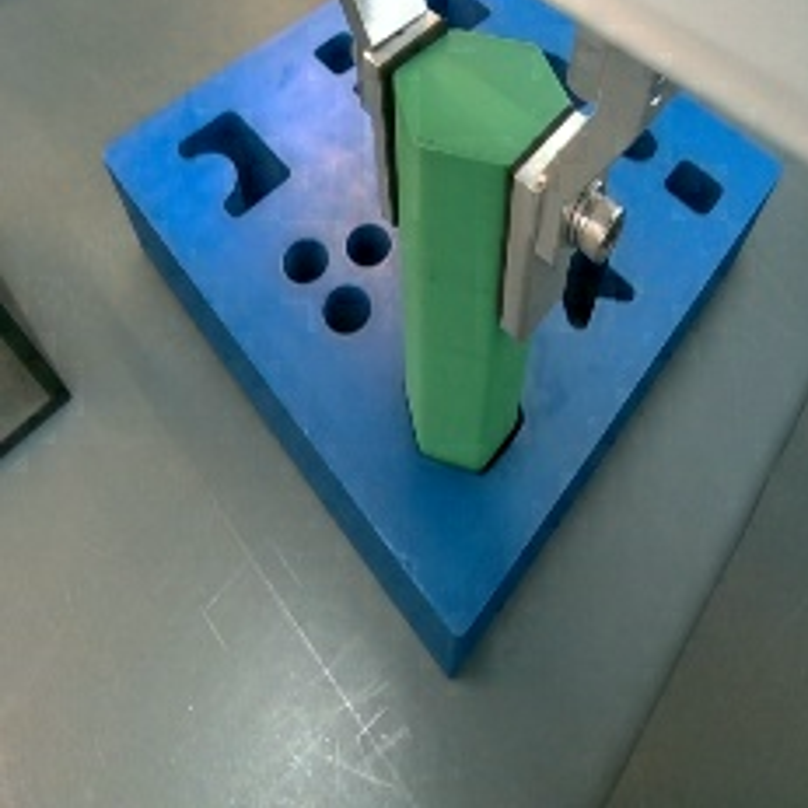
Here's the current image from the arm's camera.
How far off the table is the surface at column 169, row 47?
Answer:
0.0 inches
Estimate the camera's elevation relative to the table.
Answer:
8.8 inches
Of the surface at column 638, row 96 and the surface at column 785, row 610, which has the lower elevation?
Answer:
the surface at column 785, row 610
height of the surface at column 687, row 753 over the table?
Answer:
0.8 inches
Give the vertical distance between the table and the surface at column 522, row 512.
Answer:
2.0 inches
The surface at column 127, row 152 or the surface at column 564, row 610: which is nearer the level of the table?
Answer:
the surface at column 564, row 610
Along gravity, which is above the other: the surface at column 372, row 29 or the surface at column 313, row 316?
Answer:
the surface at column 372, row 29
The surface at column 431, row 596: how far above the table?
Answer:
2.0 inches
